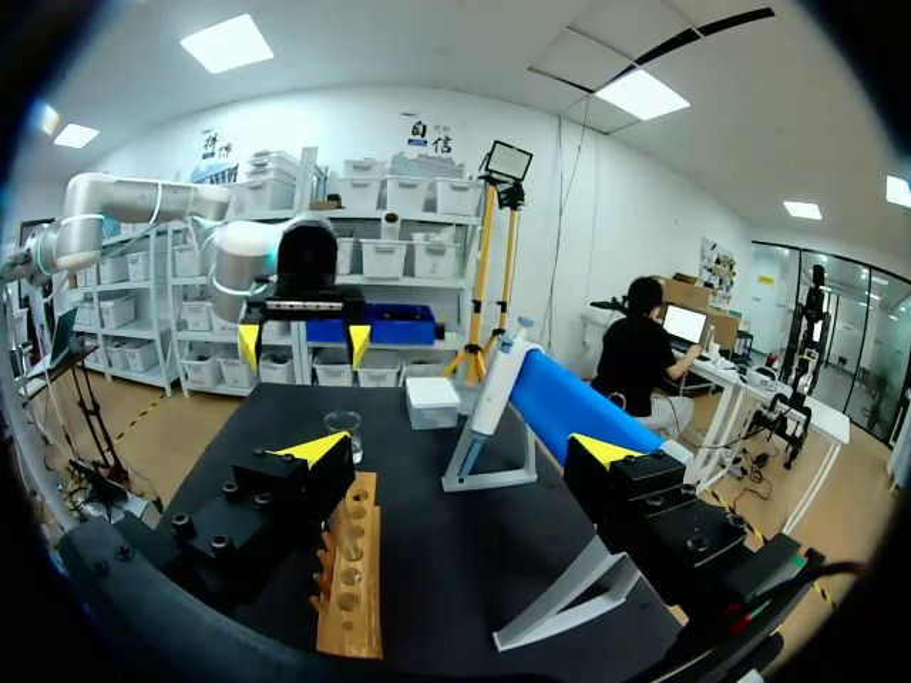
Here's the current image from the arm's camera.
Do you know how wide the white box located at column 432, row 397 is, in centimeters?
Around 10.8 cm across.
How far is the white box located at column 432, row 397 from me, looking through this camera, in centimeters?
Close to 63.1 cm.
